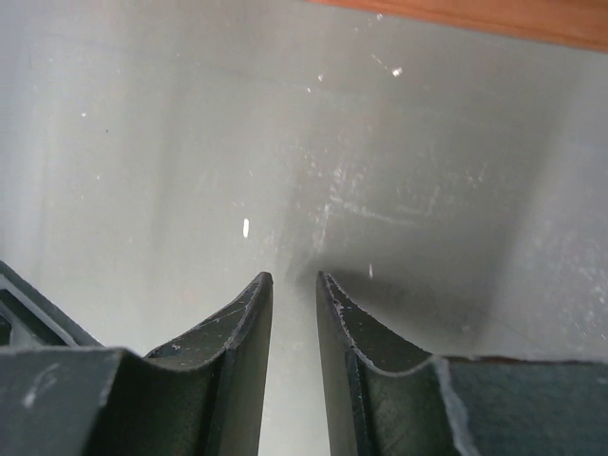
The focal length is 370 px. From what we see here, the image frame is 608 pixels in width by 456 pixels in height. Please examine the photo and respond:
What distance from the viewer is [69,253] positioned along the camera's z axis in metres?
0.256

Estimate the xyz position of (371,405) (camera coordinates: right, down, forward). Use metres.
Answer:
(0.009, 0.024, 0.050)

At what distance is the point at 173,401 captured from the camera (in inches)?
1.75

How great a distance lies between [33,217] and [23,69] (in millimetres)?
105

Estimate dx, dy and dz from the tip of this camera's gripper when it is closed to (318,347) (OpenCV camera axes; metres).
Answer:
(0.010, 0.029, 0.008)

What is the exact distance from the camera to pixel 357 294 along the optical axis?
145 mm

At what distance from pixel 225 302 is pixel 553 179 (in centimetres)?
14.4

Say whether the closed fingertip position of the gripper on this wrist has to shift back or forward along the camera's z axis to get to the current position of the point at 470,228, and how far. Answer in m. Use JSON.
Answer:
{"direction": "back", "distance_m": 0.028}

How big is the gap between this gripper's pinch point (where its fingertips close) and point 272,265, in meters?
0.020

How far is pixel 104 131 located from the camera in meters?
0.220

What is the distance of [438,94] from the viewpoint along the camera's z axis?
12.2 cm

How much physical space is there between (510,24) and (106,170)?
0.702 ft

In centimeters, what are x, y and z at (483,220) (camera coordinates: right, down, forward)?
(5.8, -0.3, 11.9)

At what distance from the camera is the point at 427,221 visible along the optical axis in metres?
0.128

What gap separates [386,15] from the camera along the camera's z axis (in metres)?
0.128

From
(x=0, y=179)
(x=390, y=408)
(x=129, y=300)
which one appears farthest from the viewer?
(x=0, y=179)

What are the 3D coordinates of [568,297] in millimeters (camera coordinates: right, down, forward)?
(78, 20, 109)

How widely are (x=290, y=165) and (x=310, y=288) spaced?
52 millimetres

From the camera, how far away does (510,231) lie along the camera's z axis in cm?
11.5

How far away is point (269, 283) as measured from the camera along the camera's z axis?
5.23 inches

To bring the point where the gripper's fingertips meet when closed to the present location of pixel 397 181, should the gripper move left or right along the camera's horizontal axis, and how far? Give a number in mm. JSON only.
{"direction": "right", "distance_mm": 37}

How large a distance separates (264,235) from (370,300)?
0.055 metres

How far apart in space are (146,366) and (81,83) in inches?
9.80

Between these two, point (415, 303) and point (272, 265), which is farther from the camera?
point (272, 265)

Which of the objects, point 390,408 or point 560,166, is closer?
point 390,408

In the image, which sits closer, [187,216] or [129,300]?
[187,216]

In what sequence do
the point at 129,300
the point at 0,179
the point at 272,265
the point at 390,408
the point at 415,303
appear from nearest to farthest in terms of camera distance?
1. the point at 390,408
2. the point at 415,303
3. the point at 272,265
4. the point at 129,300
5. the point at 0,179
